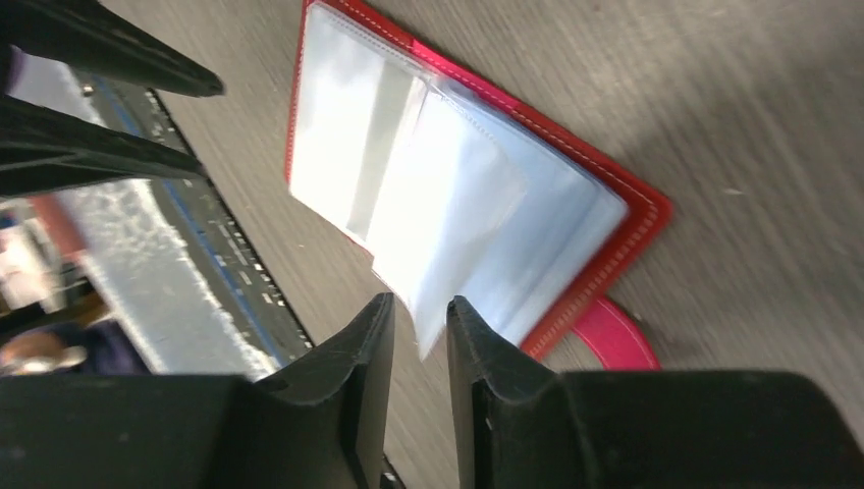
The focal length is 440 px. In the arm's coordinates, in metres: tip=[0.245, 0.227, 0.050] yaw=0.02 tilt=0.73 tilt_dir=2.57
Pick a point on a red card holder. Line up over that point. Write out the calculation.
Red card holder: pixel (649, 206)
Where the gripper would land: (466, 265)
Gap right in the picture ≈ 0.057 m
Gap up in the picture ≈ 0.037 m
Picture right, in the arm's axes = (cos(yaw), sin(yaw)) = (cos(0.02), sin(0.02)) = (1.000, 0.020)
Picture up, in the arm's axes = (-sin(yaw), cos(yaw)) = (-0.020, 1.000)
Move = gap right × picture right + gap up × picture up = 0.057 × (1.000, 0.020) + 0.037 × (-0.020, 1.000) = (0.056, 0.038) m
Target = tip + move = (0.245, 0.227) + (0.056, 0.038) = (0.301, 0.265) m
Distance to move = √(0.056² + 0.038²) = 0.068 m
Lined up to begin with (within 0.02 m)? 0.068 ≥ 0.02, so no
